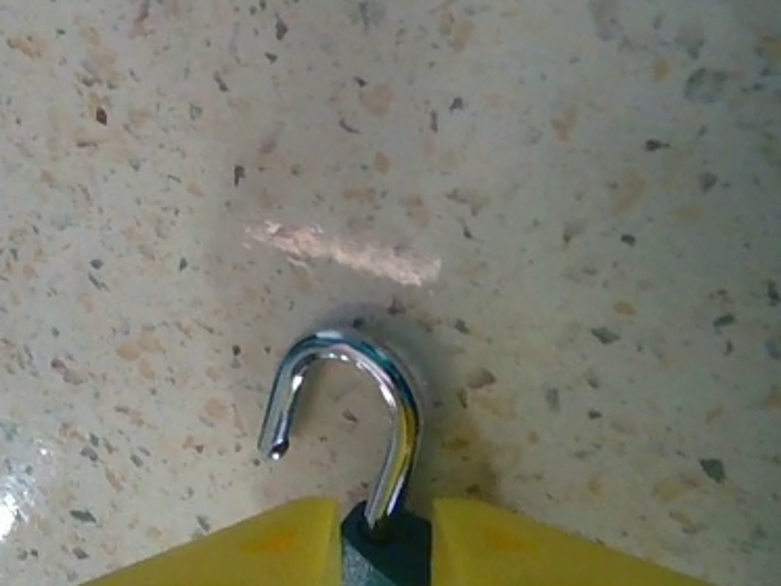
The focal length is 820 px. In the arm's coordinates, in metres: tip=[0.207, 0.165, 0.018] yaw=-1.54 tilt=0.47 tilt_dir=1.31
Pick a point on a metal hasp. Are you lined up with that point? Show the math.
Metal hasp: pixel (325, 346)
Spot straight below the gripper: (409, 506)
Error right in the picture ≈ -0.011 m
Error up in the picture ≈ 0.018 m
Picture right, in the arm's axes = (cos(yaw), sin(yaw)) = (cos(-1.54), sin(-1.54)) = (0.031, -1.000)
Picture up, in the arm's axes = (-sin(yaw), cos(yaw)) = (1.000, 0.031)
Move = error right × picture right + error up × picture up = -0.011 × (0.031, -1.000) + 0.018 × (1.000, 0.031) = (0.018, 0.012) m
Target = tip + move = (0.207, 0.165) + (0.018, 0.012) = (0.225, 0.177) m
Length of the move = √(0.018² + 0.012²) = 0.022 m
Lined up (within 0.02 m)? 0.022 ≥ 0.02, so no
